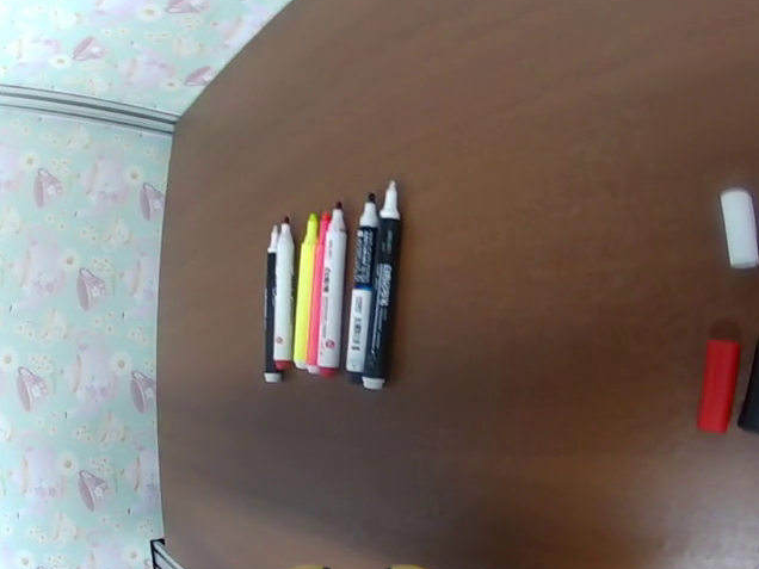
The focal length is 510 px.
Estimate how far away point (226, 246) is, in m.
0.54
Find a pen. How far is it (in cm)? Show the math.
Position in the image: (359, 303)
Opposite edges: (353, 381), (370, 193)
Apparent size = √((370 - 353)² + (381 - 193)²) = 189 px
Real size ≈ 13.1 cm
Depth = focal length × real size / apparent size = 510 × 13.1 / 189 = 35.3 cm
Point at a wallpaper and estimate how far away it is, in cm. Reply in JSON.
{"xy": [35, 212], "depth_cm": 64.5}
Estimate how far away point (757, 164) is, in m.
0.16
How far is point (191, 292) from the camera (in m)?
0.61
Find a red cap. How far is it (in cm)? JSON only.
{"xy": [721, 366], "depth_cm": 16.7}
